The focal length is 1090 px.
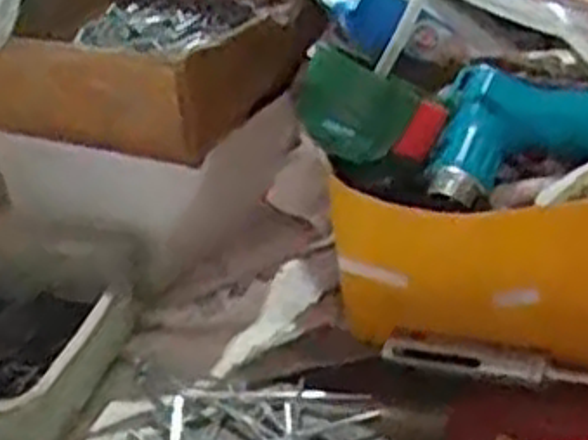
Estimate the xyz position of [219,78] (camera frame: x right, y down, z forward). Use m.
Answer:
(-0.036, -0.068, 0.526)

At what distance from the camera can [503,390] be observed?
0.499 meters

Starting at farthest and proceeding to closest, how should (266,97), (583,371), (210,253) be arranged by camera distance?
(210,253), (266,97), (583,371)

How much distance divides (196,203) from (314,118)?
0.426ft

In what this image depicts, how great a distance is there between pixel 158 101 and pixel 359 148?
102mm

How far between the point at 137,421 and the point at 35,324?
0.290 feet

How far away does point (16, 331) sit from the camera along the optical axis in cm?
58.0

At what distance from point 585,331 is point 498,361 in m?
0.042

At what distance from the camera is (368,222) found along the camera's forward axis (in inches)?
19.79

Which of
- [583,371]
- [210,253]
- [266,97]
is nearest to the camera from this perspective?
[583,371]

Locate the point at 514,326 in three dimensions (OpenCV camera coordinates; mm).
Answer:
(103, 50, 505)

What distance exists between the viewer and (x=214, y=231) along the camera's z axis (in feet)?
2.061

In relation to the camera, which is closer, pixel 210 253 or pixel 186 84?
pixel 186 84

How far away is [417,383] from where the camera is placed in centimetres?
51.5

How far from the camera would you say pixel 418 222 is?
0.485 metres

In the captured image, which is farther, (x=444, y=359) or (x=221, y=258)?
(x=221, y=258)

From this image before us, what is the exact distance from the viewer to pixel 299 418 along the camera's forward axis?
0.511m

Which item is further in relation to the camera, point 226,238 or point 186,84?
point 226,238

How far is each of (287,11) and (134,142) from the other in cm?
10.9

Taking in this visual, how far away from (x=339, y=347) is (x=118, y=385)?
11.9cm

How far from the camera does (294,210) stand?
2.126 ft

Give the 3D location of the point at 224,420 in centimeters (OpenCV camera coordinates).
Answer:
(-3.3, 9.5, 51.7)

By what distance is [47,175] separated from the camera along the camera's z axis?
25.87 inches
